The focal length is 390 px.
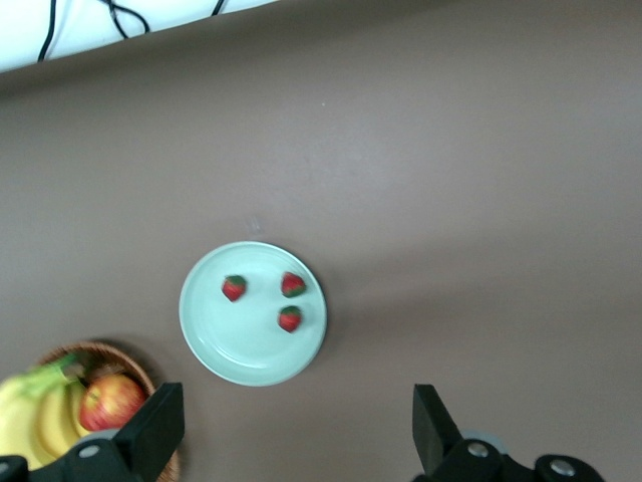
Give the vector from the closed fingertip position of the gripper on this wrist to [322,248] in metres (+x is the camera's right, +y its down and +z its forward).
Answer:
(0.008, -0.058, 0.371)

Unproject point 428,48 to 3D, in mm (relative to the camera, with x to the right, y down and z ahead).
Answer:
(136, -255, 502)

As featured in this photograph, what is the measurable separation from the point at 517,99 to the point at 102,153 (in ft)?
1.859

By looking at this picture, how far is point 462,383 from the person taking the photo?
0.538 metres

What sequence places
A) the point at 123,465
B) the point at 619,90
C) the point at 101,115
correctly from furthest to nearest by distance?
1. the point at 101,115
2. the point at 619,90
3. the point at 123,465

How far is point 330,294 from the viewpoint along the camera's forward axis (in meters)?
0.540

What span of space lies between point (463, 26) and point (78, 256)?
0.616 metres

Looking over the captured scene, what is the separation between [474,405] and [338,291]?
249mm

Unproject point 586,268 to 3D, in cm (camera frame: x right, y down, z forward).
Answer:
(34.9, 3.1, 51.4)

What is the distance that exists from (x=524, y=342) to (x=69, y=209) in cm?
66.6

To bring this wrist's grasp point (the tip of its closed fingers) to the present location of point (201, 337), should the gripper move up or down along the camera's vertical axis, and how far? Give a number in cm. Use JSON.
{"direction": "down", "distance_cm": 6.7}

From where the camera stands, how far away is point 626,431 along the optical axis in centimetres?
53.0

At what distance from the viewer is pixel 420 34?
50.1 cm

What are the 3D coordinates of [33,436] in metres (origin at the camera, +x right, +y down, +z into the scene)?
(-0.357, 0.235, 0.475)

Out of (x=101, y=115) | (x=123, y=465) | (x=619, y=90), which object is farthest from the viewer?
(x=101, y=115)

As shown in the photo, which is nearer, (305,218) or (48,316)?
(305,218)

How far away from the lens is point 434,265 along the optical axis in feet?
1.728

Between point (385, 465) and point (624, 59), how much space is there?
2.053 feet

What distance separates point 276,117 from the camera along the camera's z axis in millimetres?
523

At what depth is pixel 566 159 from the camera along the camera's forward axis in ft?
1.649

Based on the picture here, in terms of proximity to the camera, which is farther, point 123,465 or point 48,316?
point 48,316

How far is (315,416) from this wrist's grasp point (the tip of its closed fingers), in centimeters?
43.4

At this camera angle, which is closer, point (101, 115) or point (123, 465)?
point (123, 465)

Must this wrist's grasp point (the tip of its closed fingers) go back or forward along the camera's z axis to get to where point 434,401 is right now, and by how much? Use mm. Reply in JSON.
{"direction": "back", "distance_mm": 31}

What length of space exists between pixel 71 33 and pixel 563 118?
66.5cm

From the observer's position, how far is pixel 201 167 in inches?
21.10

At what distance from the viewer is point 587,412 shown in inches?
20.90
